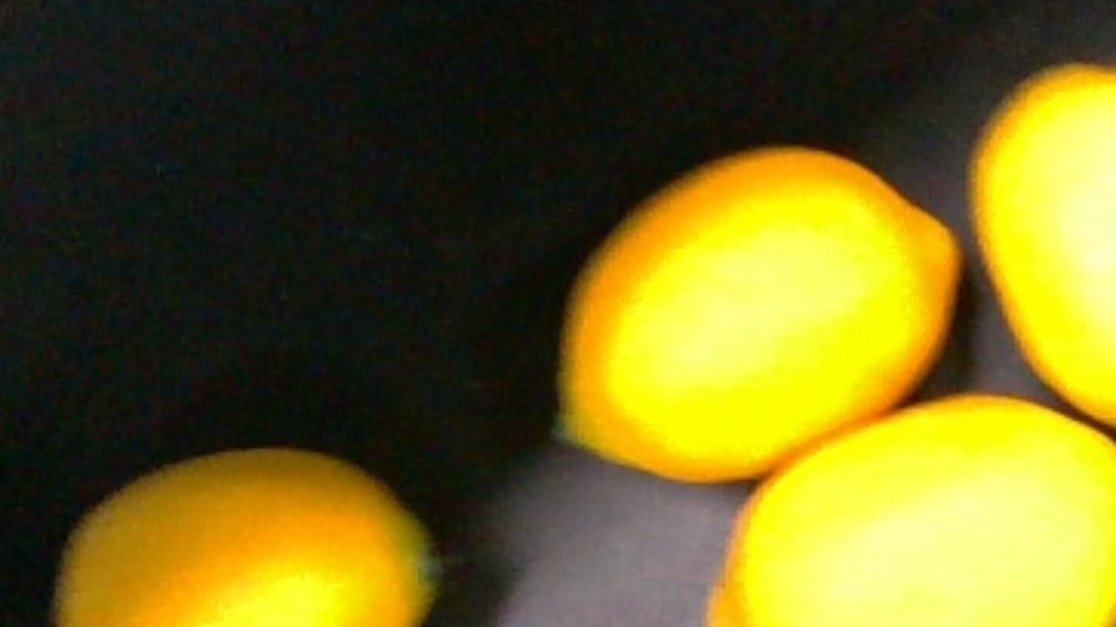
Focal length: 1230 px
<question>gripper aperture needed for the lemon seen at [767, 302]? (Unit: mm) Roughly is fine. Leave out the unit.</question>
<answer>60</answer>
<question>Give an estimate of the overall length of the lemon seen at [767, 302]. (Unit: mm) Roughly is fine. Leave out the unit.</question>
<answer>84</answer>
<question>What's the camera's distance to the lemon seen at [767, 302]? (Unit: mm) Roughly is fine. Leave out the unit.</question>
<answer>232</answer>
